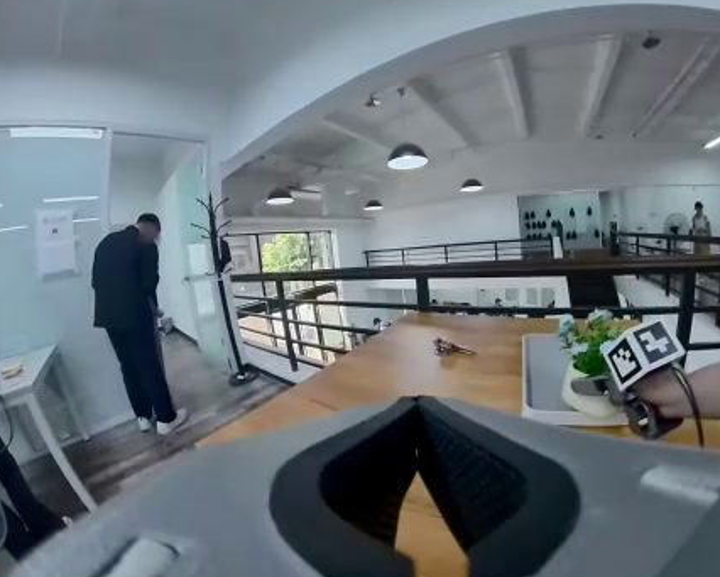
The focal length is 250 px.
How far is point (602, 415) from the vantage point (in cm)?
29.2

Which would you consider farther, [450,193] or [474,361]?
[450,193]

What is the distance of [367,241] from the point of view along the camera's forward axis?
925.7 cm

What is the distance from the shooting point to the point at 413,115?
13.931 feet

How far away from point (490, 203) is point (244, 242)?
689.7cm

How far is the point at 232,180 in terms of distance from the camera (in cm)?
537.3

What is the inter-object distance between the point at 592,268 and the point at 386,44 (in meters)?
1.654

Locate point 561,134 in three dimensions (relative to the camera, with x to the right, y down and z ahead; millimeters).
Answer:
(4923, -3950, 4471)

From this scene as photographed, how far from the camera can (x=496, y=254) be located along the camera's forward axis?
670.1 centimetres

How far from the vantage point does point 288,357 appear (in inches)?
101.38

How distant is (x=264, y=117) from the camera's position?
6.440ft

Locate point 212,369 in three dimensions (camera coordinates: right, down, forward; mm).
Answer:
(-1907, 1028, 3136)

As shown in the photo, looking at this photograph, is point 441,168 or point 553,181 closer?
point 553,181

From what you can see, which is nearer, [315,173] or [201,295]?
[201,295]

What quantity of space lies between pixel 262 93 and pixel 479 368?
2.698 meters

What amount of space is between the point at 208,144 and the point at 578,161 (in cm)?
766.6

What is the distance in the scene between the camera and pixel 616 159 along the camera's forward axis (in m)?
3.906

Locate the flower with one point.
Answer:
(595, 346)
